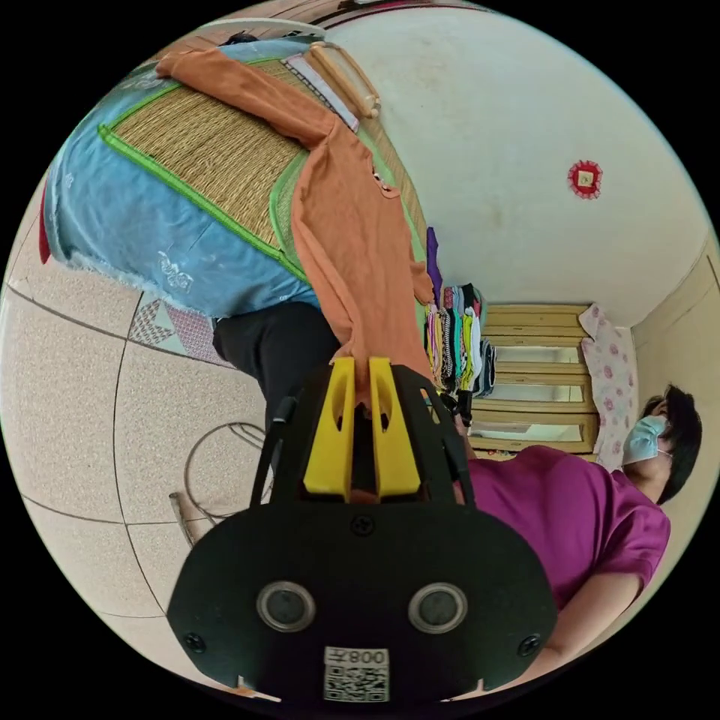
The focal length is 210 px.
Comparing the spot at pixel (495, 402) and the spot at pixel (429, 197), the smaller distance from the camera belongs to the spot at pixel (429, 197).
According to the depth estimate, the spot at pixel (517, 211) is one hundred one centimetres from the camera.
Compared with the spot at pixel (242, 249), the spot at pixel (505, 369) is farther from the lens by one hundred eighty centimetres.
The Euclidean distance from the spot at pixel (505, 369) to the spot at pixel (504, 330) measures forty-six centimetres.
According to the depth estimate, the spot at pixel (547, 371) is one hundred eighty-one centimetres from the camera.
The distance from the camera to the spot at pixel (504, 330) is two hundred twelve centimetres.
